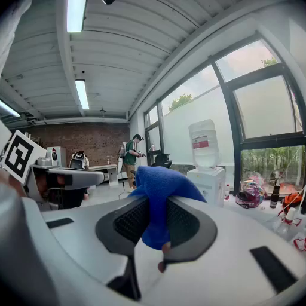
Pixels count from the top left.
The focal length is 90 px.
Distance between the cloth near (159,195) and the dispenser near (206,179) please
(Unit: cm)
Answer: 76.8
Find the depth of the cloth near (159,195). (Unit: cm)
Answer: 9.5
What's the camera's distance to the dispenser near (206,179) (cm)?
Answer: 68.8
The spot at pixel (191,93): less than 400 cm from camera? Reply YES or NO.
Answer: YES
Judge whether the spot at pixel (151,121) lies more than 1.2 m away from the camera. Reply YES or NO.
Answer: YES
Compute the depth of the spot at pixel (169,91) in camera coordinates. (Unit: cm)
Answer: 196.3
